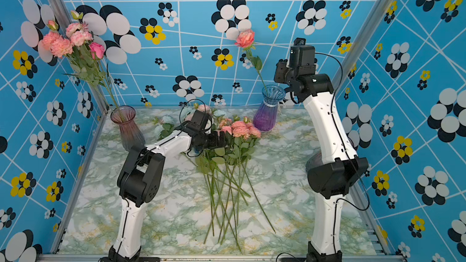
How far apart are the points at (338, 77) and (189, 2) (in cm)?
77.4
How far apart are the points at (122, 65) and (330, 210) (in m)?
0.986
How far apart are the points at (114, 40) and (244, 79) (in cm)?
62.0
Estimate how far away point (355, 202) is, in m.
0.920
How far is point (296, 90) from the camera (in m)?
0.622
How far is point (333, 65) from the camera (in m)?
1.055
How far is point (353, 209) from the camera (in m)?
0.892
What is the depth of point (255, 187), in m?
0.942
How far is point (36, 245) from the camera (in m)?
0.770
